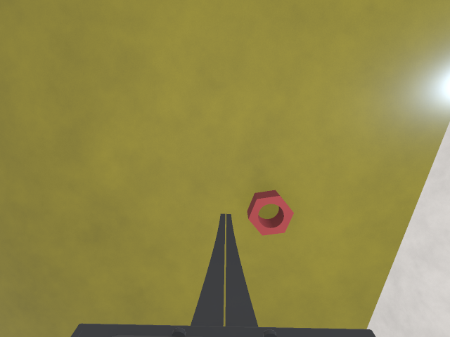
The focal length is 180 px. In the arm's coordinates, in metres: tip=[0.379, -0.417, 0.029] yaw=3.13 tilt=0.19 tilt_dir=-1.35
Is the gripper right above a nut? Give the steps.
Nut: at (274, 222)
Where the gripper would land: (227, 201)
Gap right in the image: about 0.049 m
Gap up in the image: about -0.016 m
Image right, in the arm's axes = (cos(yaw), sin(yaw)) = (cos(3.13), sin(3.13)) = (-1.000, 0.012)
Image up, in the arm's axes = (-sin(yaw), cos(yaw)) = (-0.012, -1.000)
Move = gap right * image right + gap up * image up = 0.049 * (-1.000, 0.012) + (-0.016) * (-0.012, -1.000) = (-0.049, 0.017) m
Goal = tip + move = (0.379, -0.417) + (-0.049, 0.017) = (0.330, -0.400) m
Length of the move = sqrt((-0.049)^2 + 0.017^2) = 0.052 m
Lined up (within 0.02 m)? 0.052 >= 0.02, so no
